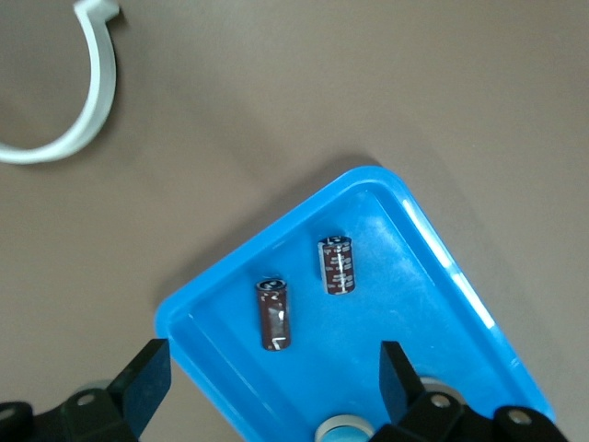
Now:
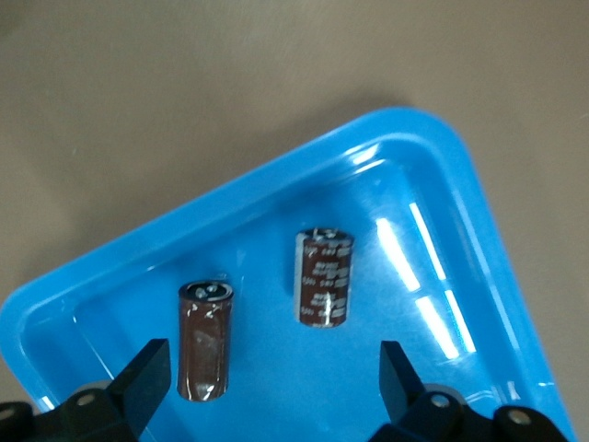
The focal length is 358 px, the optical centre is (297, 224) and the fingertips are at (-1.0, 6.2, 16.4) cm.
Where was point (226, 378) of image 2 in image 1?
[290, 334]
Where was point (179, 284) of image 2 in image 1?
[251, 284]
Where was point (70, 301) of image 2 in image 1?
[188, 306]
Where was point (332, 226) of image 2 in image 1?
[337, 235]
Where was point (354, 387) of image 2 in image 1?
[368, 331]
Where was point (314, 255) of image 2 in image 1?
[329, 253]
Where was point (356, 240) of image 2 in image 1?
[353, 240]
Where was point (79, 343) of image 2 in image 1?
[196, 330]
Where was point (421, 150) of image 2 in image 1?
[379, 186]
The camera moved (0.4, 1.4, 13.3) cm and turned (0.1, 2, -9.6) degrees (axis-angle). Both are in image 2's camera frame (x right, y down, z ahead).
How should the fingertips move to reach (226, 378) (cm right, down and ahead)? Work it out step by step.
In image 1: (290, 334)
Lens distortion: small
Corrected for the turn = (290, 334) rotated by (-0.1, -2, 9.6) degrees = (259, 331)
Shift in y = 331 - 378 = -47 px
Pixels from centre = 331 - 224 = 107 px
Depth = (focal length · move down - pixels from centre · move ahead) / shift = (358 · 1.4 - 107 · 13.3) / (-47) = (501.2 - 1423.1) / (-47) = -921.9 / (-47) = 19.6 cm
Right of the camera = (x - centre x) · depth / focal length = (226 - 297) · 19.6 / 358 = -3.9 cm
Down from the camera = (y - centre y) · depth / focal length = (378 - 224) · 19.6 / 358 = 8.4 cm
Offset = (right, down, depth) - fingertips = (-3.9, 8.4, 19.6) - (-1.0, 6.2, 16.4) = (-2.9, 2.2, 3.2) cm
If I closed now, would that point be between the fingertips? no
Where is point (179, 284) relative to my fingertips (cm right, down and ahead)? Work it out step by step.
In image 1: (251, 284)
Lens distortion: small
Corrected for the turn = (251, 284) rotated by (-0.1, -2, 9.6) degrees = (229, 275)
Shift in x = 229 - 179 = 50 px
Pixels from centre = 229 - 297 = -68 px
Depth = (focal length · move right - pixels from centre · move ahead) / shift = (358 · 0.4 - (-68) · 13.3) / 50 = (143.2 - (-904.4)) / 50 = 1047.6 / 50 = 21.0 cm
Right of the camera = (x - centre x) · depth / focal length = (179 - 297) · 21.0 / 358 = -6.9 cm
Down from the camera = (y - centre y) · depth / focal length = (284 - 224) · 21.0 / 358 = 3.5 cm
Offset = (right, down, depth) - fingertips = (-6.9, 3.5, 21.0) - (-1.0, 6.2, 16.4) = (-5.9, -2.7, 4.6) cm
If I closed now, would that point be between the fingertips? no
